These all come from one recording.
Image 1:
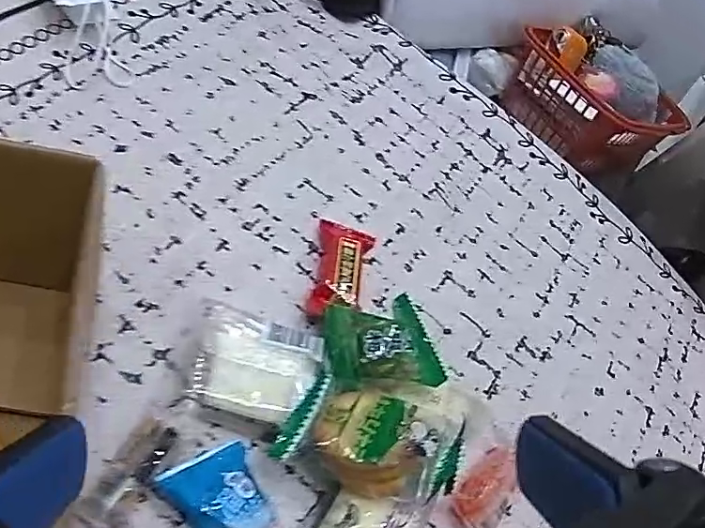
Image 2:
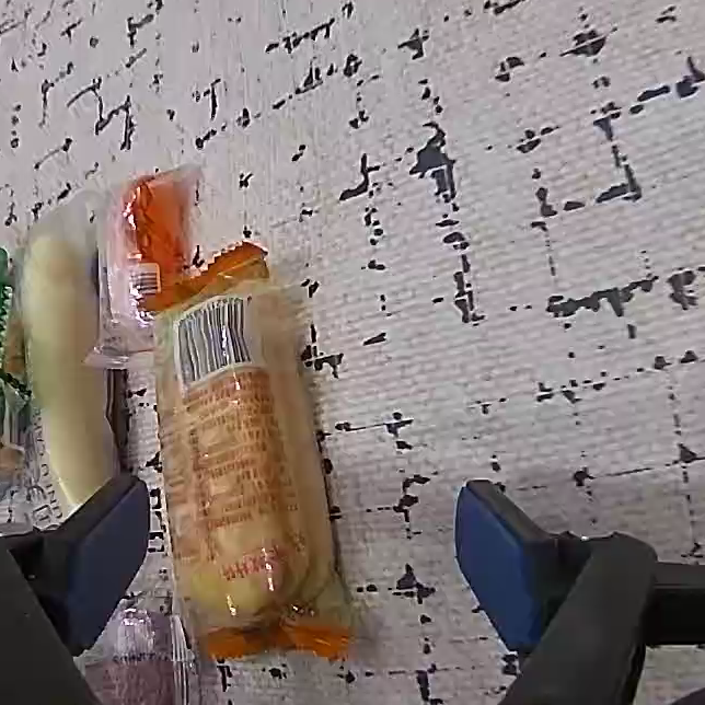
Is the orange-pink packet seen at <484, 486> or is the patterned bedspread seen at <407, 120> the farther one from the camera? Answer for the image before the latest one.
Between the patterned bedspread seen at <407, 120> and the orange-pink packet seen at <484, 486>, the one that lies farther from the camera is the patterned bedspread.
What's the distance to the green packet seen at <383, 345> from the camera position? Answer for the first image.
The photo places the green packet seen at <383, 345> at a depth of 33.2 centimeters.
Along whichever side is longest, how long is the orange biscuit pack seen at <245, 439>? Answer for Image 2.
At its longest, the orange biscuit pack seen at <245, 439> measures roughly 9.5 centimeters.
